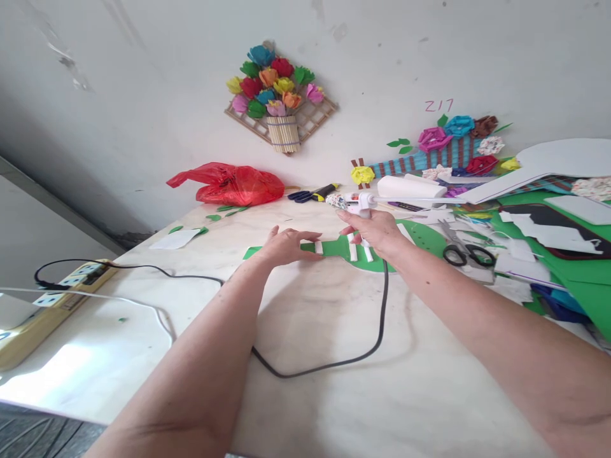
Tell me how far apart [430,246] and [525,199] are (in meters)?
0.263

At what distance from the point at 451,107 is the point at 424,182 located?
0.857ft

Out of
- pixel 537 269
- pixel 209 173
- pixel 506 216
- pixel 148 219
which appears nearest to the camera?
pixel 537 269

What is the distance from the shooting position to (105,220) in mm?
1177

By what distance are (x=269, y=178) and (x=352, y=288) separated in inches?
19.63

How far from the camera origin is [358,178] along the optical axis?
0.586 meters

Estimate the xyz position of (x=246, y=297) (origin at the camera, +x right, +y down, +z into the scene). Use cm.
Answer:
(-7.0, 11.1, 25.0)

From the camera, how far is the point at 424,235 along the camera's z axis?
1.224 feet

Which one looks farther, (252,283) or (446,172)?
(446,172)

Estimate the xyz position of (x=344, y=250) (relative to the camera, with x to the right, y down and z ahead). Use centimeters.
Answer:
(7.5, 5.4, 37.0)

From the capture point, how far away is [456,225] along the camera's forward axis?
1.204ft

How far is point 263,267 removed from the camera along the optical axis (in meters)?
0.279

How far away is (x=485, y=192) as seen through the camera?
0.372 metres

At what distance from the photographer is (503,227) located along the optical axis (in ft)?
1.030

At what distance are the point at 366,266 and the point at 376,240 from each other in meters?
0.105

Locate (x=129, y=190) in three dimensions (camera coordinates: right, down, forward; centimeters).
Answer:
(-73.3, -21.3, 90.8)

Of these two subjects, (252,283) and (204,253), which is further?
(204,253)

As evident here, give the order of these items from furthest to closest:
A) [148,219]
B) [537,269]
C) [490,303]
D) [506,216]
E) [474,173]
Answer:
[148,219] > [474,173] > [506,216] > [537,269] > [490,303]

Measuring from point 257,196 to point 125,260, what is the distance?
356 mm

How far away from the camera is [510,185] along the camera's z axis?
364 millimetres

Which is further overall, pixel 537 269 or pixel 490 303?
pixel 537 269

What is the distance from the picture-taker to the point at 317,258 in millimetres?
363

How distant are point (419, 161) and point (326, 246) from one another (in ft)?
1.444
